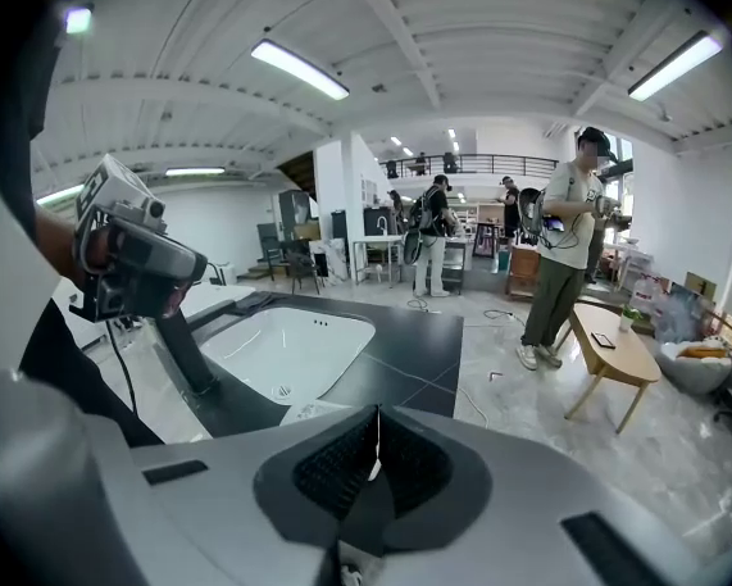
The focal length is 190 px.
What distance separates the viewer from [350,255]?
3.35 m

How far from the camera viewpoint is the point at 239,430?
0.20 m

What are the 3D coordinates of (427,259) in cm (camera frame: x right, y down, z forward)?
(79.9, -44.4, 245.0)

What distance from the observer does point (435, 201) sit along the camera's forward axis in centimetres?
206.3

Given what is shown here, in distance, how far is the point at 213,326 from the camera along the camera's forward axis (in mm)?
544

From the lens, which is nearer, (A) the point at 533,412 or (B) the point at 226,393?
(B) the point at 226,393

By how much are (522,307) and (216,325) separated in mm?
2916

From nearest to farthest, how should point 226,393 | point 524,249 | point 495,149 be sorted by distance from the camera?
point 226,393
point 524,249
point 495,149

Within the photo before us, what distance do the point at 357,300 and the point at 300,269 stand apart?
132.5 cm

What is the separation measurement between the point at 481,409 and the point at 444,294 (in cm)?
180.3

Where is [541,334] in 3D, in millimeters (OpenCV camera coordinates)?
(1320, 288, 1111)

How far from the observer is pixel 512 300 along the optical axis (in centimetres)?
223.2

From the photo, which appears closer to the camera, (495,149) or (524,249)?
(524,249)

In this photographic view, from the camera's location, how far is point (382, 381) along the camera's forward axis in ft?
0.94

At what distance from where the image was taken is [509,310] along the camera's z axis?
6.526ft

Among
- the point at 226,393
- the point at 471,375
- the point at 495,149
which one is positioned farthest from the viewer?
the point at 495,149

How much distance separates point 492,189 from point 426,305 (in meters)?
6.57

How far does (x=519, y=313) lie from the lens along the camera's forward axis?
1912mm

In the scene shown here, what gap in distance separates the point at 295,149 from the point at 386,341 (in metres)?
4.47

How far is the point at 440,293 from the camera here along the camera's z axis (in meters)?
2.54

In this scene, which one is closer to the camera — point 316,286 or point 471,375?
point 471,375

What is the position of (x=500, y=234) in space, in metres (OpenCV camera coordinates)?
(2.880, -1.334, 3.586)

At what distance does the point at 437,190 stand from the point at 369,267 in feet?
5.79
